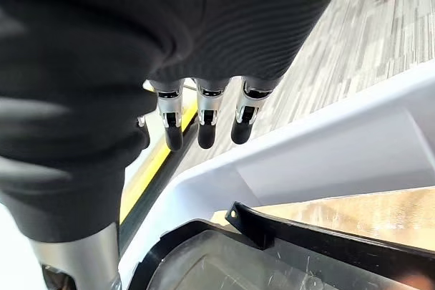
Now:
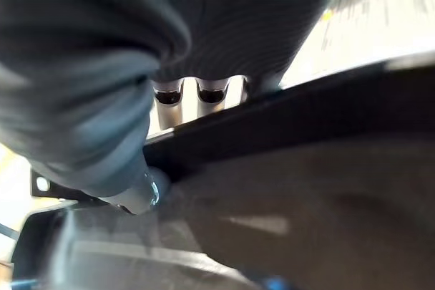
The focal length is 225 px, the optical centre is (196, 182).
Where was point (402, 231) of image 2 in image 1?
out of view
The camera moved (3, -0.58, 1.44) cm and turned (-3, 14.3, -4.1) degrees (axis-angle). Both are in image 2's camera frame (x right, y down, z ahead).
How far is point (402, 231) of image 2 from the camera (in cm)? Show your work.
In image 1: out of view, so can't triangulate
Depth: about 10.3 cm
